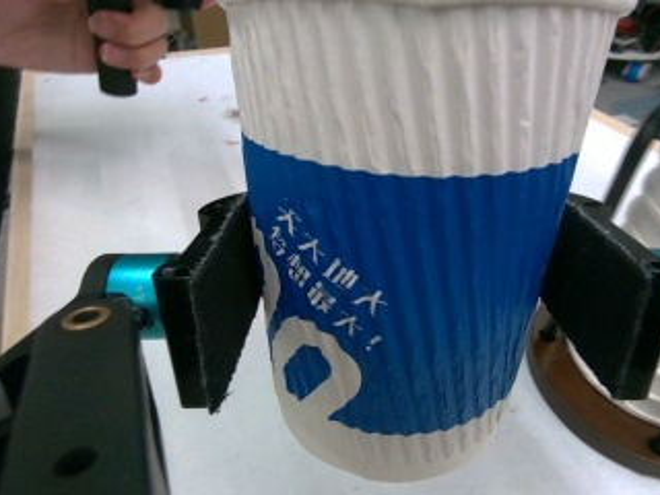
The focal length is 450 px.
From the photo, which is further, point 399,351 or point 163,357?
point 163,357

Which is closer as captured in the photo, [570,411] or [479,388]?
[479,388]

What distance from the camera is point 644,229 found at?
0.531ft

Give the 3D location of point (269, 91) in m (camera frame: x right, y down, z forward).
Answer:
(-0.009, -0.024, 0.071)

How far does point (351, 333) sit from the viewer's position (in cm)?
8.1

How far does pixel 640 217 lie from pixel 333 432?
14.7cm

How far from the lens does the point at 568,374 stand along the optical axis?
0.203 m

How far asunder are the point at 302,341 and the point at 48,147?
0.375m

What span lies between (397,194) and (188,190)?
0.946 feet

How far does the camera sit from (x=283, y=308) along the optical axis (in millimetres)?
89

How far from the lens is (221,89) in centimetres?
47.5

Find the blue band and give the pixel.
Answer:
[411,300]

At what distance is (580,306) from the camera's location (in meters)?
0.087

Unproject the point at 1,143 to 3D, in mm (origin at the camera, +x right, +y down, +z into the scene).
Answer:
(-264, -84, 380)

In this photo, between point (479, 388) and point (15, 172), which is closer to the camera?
point (479, 388)

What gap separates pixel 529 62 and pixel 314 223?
4.0cm

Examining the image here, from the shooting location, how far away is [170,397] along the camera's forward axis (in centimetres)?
20.7

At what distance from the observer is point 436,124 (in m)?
0.062
